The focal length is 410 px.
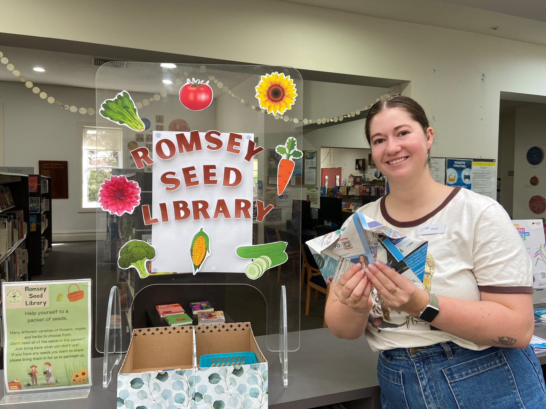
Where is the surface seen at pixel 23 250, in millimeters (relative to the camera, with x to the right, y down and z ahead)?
(-3477, 641, 5794)

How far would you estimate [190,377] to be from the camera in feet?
3.66

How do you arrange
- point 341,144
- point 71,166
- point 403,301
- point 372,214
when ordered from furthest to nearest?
1. point 71,166
2. point 341,144
3. point 372,214
4. point 403,301

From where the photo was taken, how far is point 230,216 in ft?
4.80

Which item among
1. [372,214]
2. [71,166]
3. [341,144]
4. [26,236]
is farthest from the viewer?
[71,166]

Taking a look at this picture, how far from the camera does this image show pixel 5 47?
5.92 metres

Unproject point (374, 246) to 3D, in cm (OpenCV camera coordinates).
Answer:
(26, 10, 103)

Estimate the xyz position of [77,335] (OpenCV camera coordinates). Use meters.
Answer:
(-0.61, 0.41, 1.30)

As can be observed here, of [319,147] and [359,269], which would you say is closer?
[359,269]

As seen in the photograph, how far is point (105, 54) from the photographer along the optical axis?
3.48 m

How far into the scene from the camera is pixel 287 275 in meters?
1.52

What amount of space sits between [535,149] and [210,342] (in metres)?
8.17

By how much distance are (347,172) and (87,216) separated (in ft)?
21.6

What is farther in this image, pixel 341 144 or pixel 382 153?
pixel 341 144

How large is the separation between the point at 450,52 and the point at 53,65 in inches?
255

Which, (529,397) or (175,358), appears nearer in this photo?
(529,397)

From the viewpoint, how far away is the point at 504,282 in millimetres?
1011

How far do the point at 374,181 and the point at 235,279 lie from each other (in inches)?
193

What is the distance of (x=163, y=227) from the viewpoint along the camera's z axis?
1.43 m

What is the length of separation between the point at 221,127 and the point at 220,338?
75cm

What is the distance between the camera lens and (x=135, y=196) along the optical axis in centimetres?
141

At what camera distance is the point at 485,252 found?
40.9 inches

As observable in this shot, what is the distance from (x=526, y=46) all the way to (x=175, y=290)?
493cm
